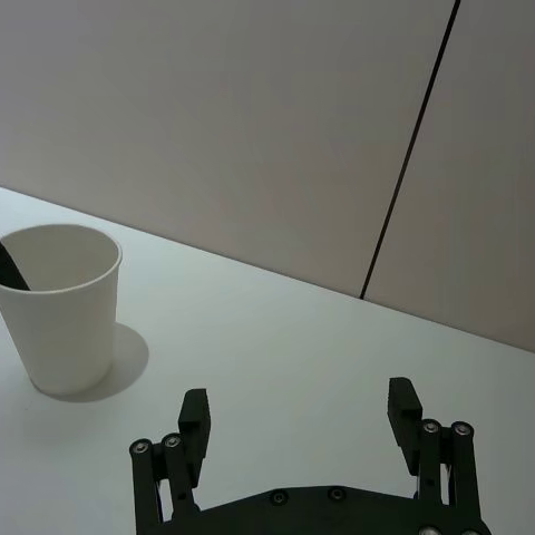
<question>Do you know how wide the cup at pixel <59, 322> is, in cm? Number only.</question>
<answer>7.8</answer>
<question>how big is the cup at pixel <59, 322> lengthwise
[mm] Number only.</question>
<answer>128</answer>
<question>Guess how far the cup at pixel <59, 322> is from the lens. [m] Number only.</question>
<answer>0.288</answer>
